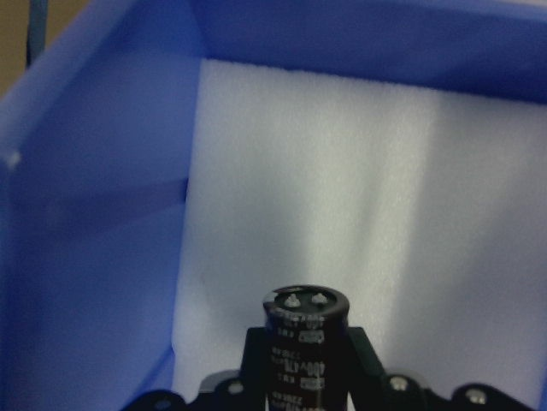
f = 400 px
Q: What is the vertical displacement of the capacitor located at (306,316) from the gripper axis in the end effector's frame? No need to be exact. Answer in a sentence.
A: On the wrist cam picture, the capacitor is away from where the fingers aim, vertically, by 2 cm up.
